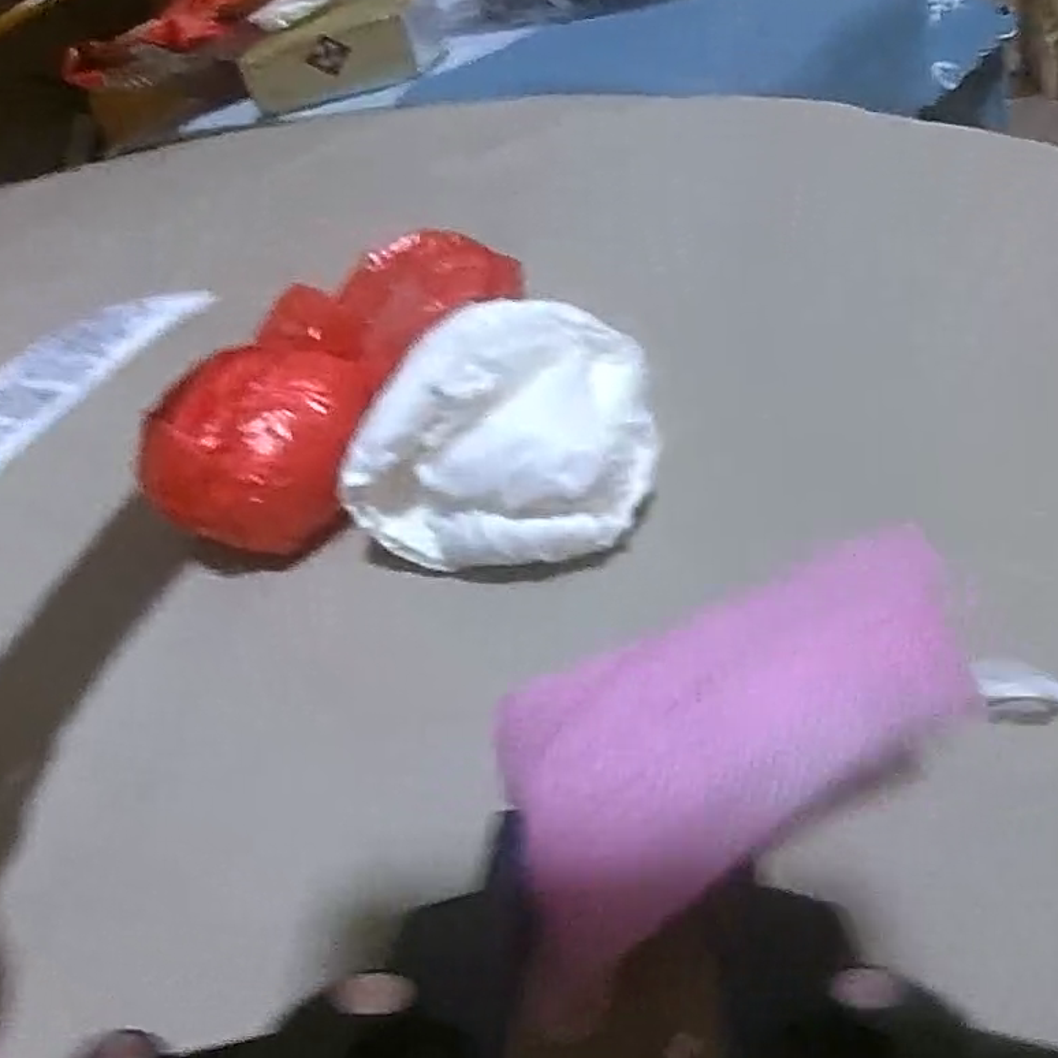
In image pixels, stepping by dx = x of the pink face mask minus x of the crumpled white wad moves you which way, left or right?
Right.
If only the left half of the picture were kept, would the pink face mask be cropped out?
Yes.
If the red wrapper and the crumpled white wad were packed in a box in reverse order from how the photo shows them, which side would the red wrapper be on, right or left?
Right.
Suppose a cable pulls the pink face mask and the red wrapper toward the lens at the same speed. Does the pink face mask arrive first?
Yes.
When the red wrapper is dragged toward the photo's centre, which side of it leads, right or left?
Right.
